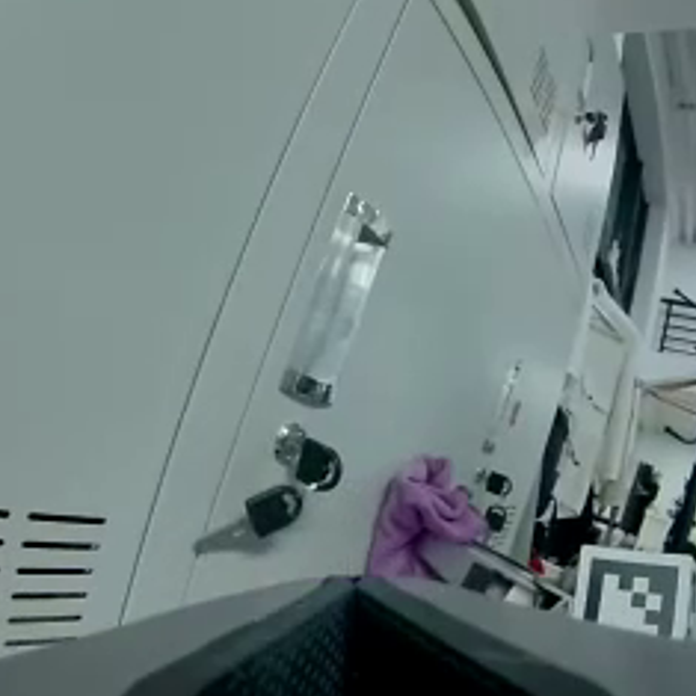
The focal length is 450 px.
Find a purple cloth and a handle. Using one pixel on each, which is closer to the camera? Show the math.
Purple cloth: at (425, 504), depth ≈ 30.4 cm
Handle: at (359, 241), depth ≈ 23.2 cm
Compare the depths: 23.2 < 30.4
Answer: handle
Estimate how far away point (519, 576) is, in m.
0.257
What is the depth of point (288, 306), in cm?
20.4
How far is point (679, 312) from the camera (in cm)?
513.4
